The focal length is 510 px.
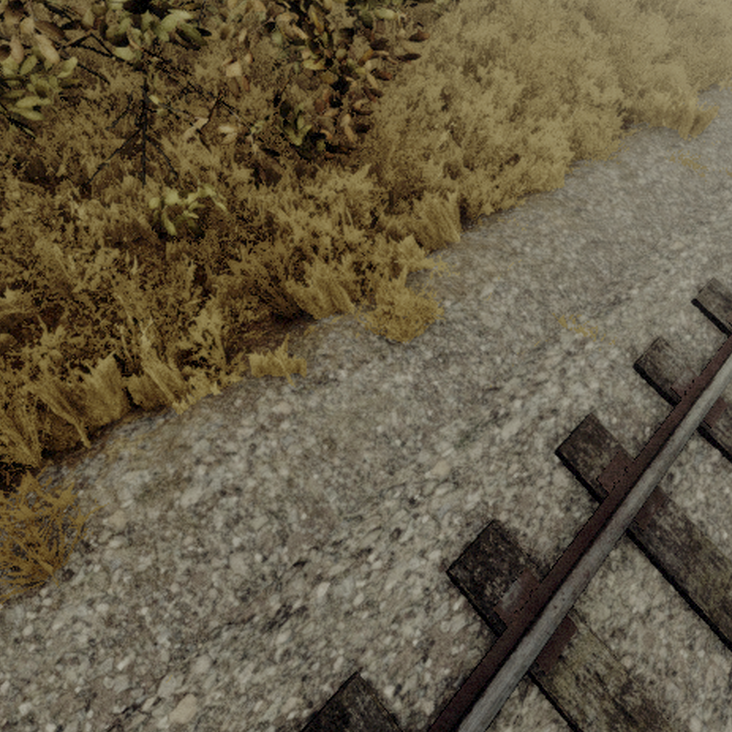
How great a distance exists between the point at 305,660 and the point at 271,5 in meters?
3.77

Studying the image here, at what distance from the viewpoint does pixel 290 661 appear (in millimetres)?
2547

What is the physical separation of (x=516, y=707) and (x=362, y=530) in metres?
1.13

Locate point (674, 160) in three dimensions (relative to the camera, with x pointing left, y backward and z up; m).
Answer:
(-3.41, -5.09, 2.28)

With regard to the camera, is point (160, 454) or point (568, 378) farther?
point (568, 378)

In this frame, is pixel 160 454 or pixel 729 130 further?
pixel 729 130

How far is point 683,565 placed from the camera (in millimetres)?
3016

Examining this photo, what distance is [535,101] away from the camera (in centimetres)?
526

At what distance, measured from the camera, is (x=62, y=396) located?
321 centimetres

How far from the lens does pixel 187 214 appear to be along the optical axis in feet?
11.7

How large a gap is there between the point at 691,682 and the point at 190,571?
9.06 ft

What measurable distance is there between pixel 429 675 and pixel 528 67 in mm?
5651

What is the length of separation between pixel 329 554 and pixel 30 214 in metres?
2.90

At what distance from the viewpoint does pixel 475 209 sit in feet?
15.0

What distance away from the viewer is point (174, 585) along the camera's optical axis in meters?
2.71

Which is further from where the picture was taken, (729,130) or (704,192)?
(729,130)

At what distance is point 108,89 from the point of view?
3.96 m

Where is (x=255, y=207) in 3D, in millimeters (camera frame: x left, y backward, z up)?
(886, -4116, 1308)

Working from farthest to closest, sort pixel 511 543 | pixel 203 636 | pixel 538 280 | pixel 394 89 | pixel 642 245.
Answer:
pixel 394 89 → pixel 642 245 → pixel 538 280 → pixel 511 543 → pixel 203 636

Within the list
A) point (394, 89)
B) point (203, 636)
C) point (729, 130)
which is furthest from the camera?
point (729, 130)

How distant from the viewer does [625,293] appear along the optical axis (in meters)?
4.03

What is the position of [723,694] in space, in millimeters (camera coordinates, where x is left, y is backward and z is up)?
(-1992, -2825, -1808)

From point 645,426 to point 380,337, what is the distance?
197 cm
